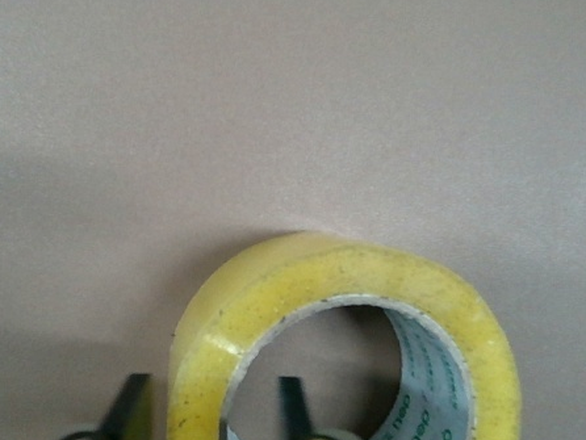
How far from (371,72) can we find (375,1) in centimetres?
2.6

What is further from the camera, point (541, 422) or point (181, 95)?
point (541, 422)

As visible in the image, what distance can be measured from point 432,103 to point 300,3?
6.3 cm

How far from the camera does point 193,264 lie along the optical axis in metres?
0.184

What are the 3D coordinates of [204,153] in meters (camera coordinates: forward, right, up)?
(0.183, -0.032, 0.024)

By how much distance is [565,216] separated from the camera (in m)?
0.219

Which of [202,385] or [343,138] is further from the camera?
[343,138]

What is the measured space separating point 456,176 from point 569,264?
0.063 metres

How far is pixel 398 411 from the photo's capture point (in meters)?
0.199

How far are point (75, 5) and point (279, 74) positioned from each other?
7.5cm

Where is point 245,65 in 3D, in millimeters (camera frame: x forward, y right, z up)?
(185, -18, 56)

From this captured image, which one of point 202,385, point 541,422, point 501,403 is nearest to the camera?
point 202,385

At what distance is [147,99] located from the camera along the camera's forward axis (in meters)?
0.178

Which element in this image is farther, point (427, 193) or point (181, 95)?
point (427, 193)

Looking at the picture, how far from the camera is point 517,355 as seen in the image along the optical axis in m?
0.217

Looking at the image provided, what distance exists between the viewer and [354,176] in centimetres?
19.7

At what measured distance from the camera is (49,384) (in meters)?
0.174

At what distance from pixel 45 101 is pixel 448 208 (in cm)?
15.6

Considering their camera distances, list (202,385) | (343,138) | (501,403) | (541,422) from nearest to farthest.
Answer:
(202,385)
(501,403)
(343,138)
(541,422)

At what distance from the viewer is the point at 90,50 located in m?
0.173

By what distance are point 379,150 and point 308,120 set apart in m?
0.030

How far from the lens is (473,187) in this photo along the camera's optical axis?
0.684ft

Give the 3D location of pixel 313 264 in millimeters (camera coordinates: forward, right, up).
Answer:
(148, 6, -13)
